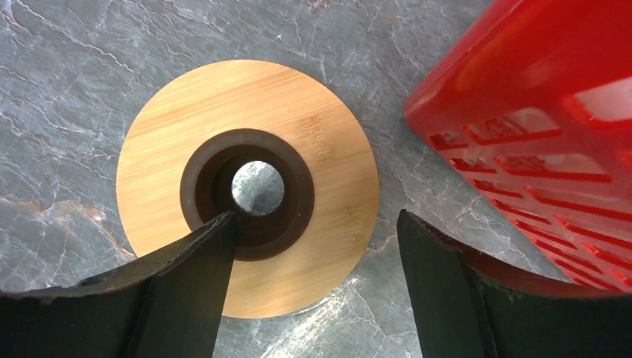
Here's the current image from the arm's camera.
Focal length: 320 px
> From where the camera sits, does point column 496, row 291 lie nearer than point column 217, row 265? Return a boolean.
true
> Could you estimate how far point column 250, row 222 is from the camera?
16.6 centimeters
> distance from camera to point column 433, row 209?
17.8 centimeters
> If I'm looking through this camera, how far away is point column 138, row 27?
16.6 centimeters
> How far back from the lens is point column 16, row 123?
16.6 centimeters
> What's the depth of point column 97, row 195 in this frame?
16.9 centimeters
